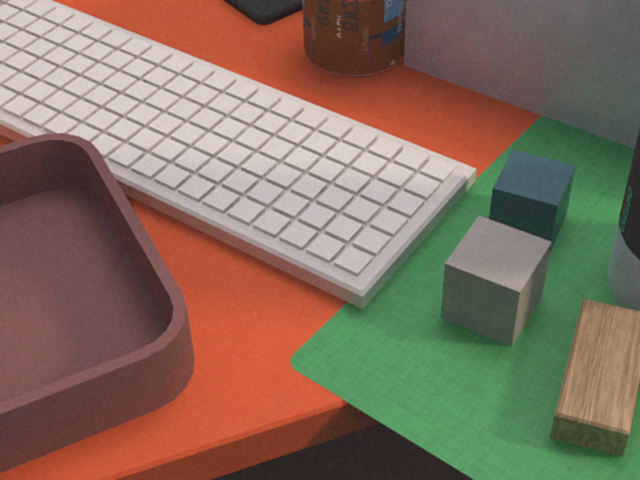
### Is the spot at pixel (531, 247) located more distant from the camera compared to the keyboard @ (226, 149)?
A) Yes B) No
B

### Looking at this photo, what's the depth of the block @ (600, 379)?
A) 54 cm B) 169 cm C) 95 cm D) 30 cm
A

### Roughly how far is the cube @ (494, 280) from the keyboard @ (226, 149) in the actual scene?
A) 21 cm B) 38 cm
A

### Guess how far the spot at pixel (357, 69) is from the lens.
A) 75 cm B) 52 cm C) 36 cm
A

### What's nearer the camera in this picture, the spot at pixel (606, 321) or the spot at pixel (201, 101)?
A) the spot at pixel (606, 321) B) the spot at pixel (201, 101)
A

### Which sits further from the lens, the cube @ (494, 280) or the spot at pixel (586, 133)?
A) the cube @ (494, 280) B) the spot at pixel (586, 133)
B

